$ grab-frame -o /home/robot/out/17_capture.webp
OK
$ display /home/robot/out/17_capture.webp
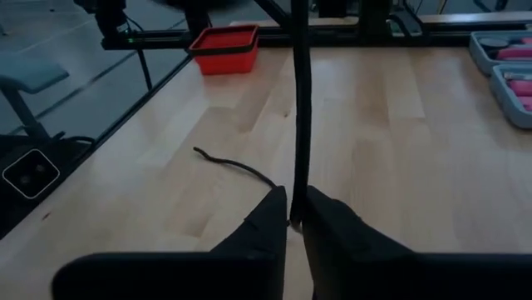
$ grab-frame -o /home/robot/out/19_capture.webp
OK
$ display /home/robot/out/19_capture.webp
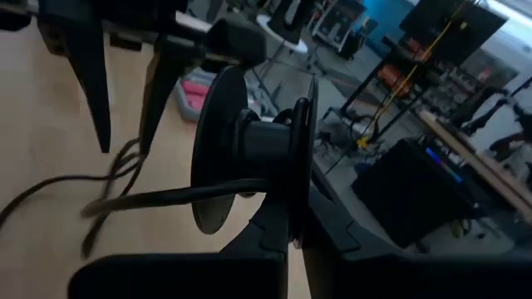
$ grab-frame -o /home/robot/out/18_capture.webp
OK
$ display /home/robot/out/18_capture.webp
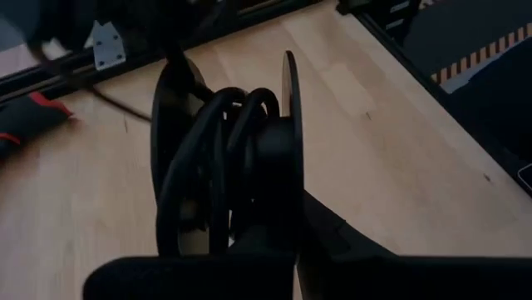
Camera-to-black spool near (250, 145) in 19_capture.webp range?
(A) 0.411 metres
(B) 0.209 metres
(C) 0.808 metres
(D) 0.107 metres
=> D
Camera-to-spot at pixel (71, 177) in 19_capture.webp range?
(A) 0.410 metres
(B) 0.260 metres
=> B
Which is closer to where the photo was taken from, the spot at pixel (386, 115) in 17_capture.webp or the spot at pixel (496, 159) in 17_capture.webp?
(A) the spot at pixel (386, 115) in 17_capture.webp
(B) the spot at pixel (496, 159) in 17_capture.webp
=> B
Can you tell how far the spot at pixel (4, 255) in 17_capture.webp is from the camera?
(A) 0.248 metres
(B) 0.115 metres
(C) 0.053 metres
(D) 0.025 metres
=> A
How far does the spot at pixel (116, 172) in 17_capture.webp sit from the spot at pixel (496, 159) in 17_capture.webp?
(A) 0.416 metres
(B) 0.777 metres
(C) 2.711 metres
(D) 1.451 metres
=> A
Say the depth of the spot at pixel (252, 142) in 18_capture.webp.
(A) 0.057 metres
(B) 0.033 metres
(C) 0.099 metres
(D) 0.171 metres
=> C
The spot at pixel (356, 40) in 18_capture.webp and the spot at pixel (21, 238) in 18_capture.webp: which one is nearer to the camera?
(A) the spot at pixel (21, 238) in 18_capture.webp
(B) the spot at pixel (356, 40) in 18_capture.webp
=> A
